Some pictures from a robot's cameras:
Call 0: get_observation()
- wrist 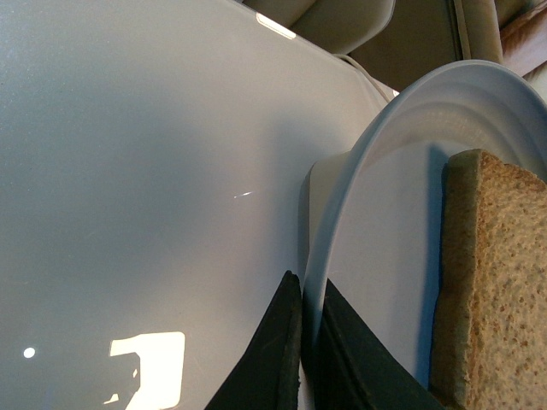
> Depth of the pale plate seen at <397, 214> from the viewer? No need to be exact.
13 centimeters
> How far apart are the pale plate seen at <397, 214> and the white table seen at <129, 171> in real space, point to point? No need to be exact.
30 centimeters
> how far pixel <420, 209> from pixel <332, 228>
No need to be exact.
7 centimeters
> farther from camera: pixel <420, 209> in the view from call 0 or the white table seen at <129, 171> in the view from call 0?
the white table seen at <129, 171> in the view from call 0
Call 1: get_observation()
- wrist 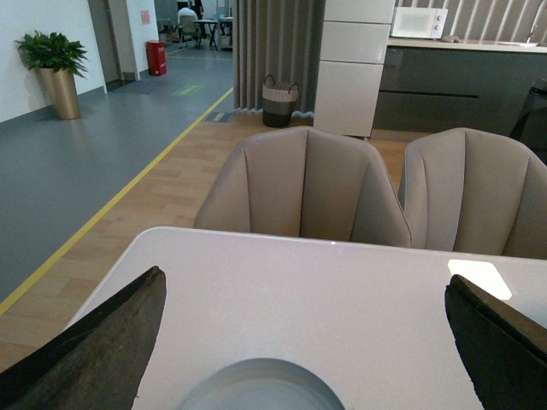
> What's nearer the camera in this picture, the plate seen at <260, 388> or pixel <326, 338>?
the plate seen at <260, 388>
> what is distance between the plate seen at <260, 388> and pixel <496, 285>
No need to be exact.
49 centimeters
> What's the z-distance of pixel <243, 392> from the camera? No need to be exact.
42 centimeters
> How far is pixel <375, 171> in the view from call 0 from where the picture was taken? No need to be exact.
12 centimeters
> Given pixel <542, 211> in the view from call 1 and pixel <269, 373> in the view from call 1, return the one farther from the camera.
pixel <542, 211> in the view from call 1
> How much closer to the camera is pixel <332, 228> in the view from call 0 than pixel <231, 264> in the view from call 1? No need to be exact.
58 centimeters
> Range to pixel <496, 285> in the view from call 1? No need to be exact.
64 centimeters
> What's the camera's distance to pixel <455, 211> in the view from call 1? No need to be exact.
85 centimeters
